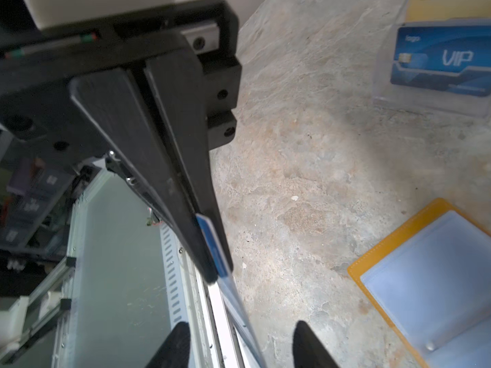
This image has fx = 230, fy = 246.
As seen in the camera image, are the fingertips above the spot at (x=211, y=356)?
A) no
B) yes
B
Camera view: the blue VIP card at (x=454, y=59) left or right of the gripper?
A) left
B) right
B
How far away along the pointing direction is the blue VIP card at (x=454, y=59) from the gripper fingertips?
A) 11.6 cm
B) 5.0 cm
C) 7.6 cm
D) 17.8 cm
D
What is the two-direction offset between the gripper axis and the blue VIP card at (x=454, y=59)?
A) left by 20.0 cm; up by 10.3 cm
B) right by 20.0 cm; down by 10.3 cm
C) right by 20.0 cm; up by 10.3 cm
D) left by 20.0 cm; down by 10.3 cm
C
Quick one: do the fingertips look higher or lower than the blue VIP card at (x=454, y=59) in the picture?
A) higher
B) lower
B
